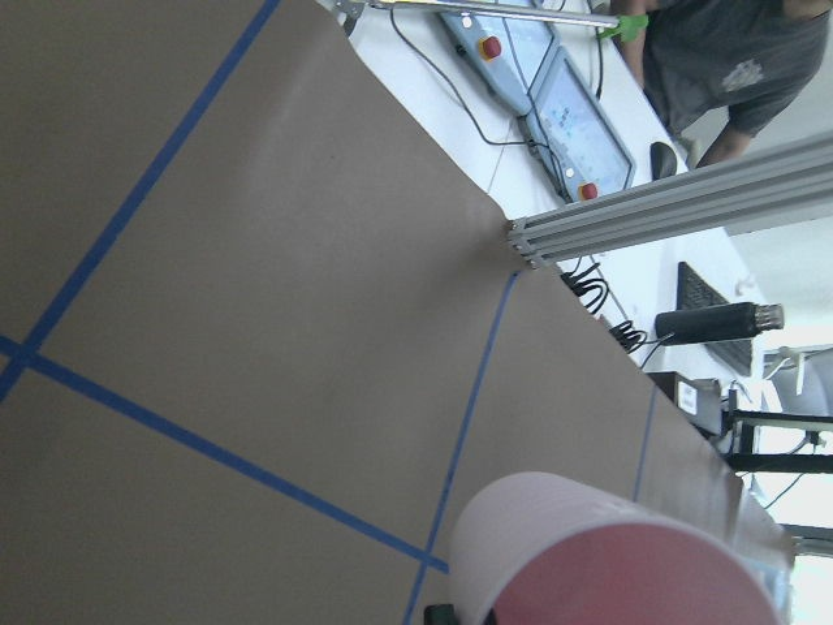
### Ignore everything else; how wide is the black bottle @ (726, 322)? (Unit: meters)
That'd be about 0.068 meters.

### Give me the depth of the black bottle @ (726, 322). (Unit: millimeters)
It's about 1151 millimeters away.

